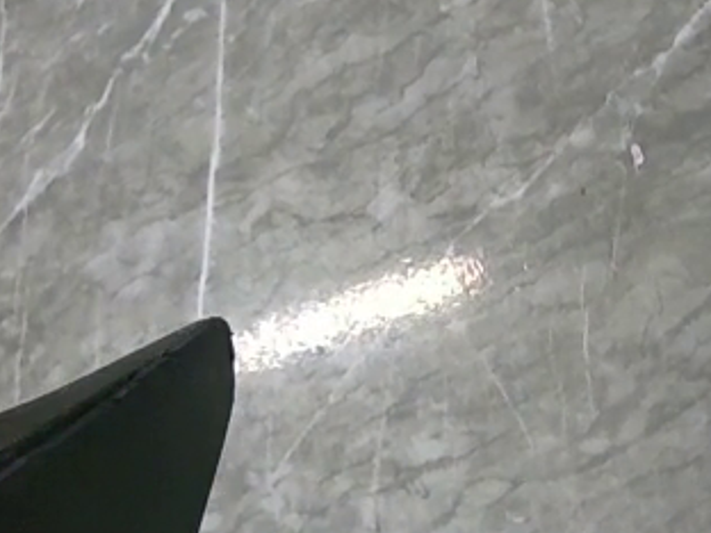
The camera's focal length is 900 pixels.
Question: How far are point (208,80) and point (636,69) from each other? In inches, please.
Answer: From point (208,80) to point (636,69) it is 6.2 in.

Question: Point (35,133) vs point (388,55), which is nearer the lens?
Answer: Of point (35,133) and point (388,55), the camera is closer to point (388,55).

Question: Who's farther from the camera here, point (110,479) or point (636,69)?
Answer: Between point (110,479) and point (636,69), the greater distance from the camera belongs to point (636,69).

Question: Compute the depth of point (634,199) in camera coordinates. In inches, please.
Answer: Point (634,199) lies at roughly 11.1 in from the camera.

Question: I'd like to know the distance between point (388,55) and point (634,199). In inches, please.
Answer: Between point (388,55) and point (634,199), the distance is 4.0 in.

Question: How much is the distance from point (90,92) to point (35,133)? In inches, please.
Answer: Taking depth into account, point (90,92) and point (35,133) are 1.1 in apart.

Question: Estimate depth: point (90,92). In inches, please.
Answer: The photo places point (90,92) at a depth of 14.3 in.

